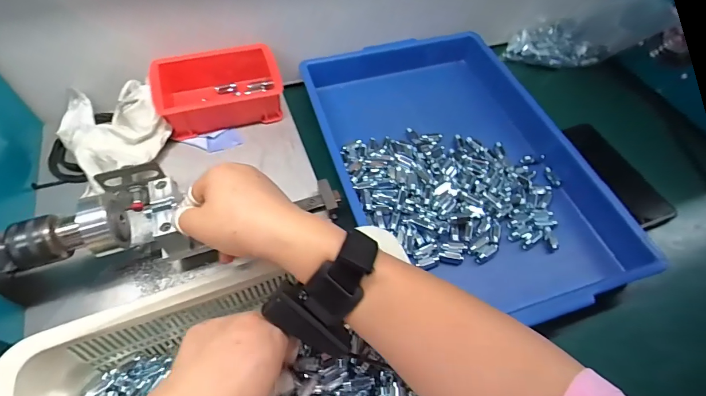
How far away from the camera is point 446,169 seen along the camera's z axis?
1.606 ft

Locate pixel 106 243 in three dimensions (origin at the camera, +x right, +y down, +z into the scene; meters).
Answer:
(-0.207, 0.038, 0.322)

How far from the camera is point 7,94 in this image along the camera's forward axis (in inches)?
17.32

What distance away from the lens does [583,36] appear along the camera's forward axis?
1.971ft

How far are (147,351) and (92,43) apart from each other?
376mm

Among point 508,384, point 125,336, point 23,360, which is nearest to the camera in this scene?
point 508,384

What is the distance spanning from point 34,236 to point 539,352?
0.39 meters

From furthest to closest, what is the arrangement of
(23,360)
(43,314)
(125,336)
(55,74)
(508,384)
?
(55,74) > (43,314) > (125,336) > (23,360) > (508,384)

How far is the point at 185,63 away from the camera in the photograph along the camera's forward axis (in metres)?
0.49

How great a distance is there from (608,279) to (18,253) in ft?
1.77

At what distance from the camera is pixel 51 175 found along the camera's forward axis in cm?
44.4

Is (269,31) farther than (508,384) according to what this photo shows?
Yes

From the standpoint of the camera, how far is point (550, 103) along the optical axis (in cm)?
113.1

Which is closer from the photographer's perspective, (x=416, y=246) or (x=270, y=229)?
(x=270, y=229)

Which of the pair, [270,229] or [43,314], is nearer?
[270,229]

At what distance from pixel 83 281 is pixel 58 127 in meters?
0.21

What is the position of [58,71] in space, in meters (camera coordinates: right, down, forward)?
(-0.358, -0.154, 0.465)

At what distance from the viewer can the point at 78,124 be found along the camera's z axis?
458 mm

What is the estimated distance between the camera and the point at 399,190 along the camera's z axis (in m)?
0.45

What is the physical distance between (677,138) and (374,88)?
1.872 ft

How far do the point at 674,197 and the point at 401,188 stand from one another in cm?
41.4

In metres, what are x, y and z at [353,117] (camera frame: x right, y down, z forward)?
(0.000, -0.128, 0.603)

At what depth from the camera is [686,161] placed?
625 millimetres
